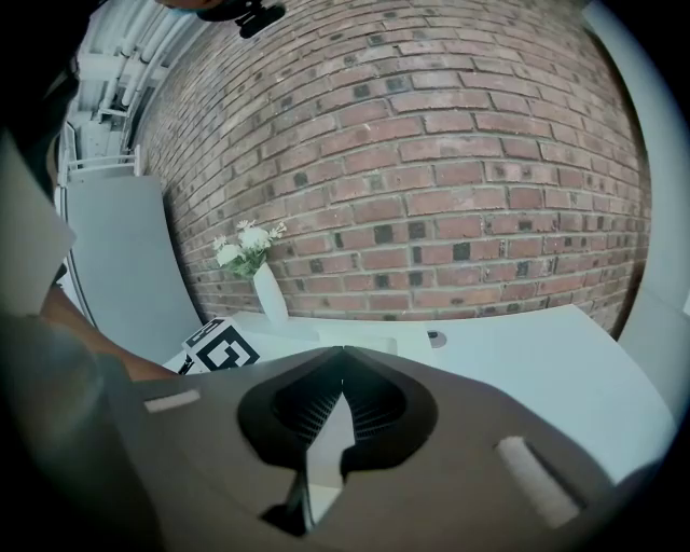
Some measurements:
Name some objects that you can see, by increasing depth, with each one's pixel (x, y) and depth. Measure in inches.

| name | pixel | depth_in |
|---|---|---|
| black white marker cube | [218, 345] | 5.5 |
| white flower bouquet | [244, 259] | 14.7 |
| white vase | [270, 295] | 18.2 |

